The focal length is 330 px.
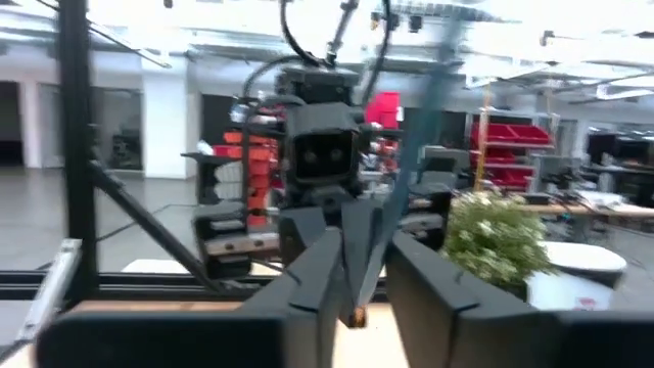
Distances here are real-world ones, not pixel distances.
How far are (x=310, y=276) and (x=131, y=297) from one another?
2.040 feet

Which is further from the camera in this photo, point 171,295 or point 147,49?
point 147,49

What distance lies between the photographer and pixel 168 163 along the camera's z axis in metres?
5.00

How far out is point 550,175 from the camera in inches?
125.88

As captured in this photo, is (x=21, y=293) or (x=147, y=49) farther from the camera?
(x=147, y=49)

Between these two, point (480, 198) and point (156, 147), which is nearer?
point (480, 198)

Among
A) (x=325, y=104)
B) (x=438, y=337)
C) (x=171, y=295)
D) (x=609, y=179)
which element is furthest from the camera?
(x=609, y=179)

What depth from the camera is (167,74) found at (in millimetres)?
4773

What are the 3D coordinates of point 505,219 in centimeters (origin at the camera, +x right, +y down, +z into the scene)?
(26.7, 5.0, 49.8)

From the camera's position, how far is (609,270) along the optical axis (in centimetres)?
161.3

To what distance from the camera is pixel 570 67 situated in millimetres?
4766

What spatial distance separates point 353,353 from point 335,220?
1.011 ft

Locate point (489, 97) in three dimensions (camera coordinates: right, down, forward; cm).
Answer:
(238.9, -130.9, 487.3)

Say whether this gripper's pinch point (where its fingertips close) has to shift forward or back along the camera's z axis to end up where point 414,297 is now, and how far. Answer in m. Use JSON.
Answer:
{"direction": "back", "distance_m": 0.031}

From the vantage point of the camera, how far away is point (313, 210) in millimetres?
220

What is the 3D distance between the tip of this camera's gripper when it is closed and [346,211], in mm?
113

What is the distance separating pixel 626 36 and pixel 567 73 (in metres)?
0.75

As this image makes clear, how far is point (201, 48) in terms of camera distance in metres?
4.73

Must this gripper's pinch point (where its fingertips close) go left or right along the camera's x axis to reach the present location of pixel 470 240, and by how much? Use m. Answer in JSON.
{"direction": "right", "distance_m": 0.205}

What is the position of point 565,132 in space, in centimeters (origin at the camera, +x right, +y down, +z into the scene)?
(350.6, -79.5, 485.0)

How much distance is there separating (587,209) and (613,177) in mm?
3344

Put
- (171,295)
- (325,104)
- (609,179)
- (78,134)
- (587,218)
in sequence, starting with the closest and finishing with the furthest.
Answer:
(325,104)
(78,134)
(171,295)
(587,218)
(609,179)

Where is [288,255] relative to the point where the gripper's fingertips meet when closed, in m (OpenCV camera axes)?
(-0.037, 0.028, 0.113)

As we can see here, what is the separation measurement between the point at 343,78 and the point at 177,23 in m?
5.09

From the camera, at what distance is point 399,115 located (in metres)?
2.15

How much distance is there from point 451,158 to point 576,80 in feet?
13.36

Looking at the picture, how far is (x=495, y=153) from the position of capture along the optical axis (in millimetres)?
4545
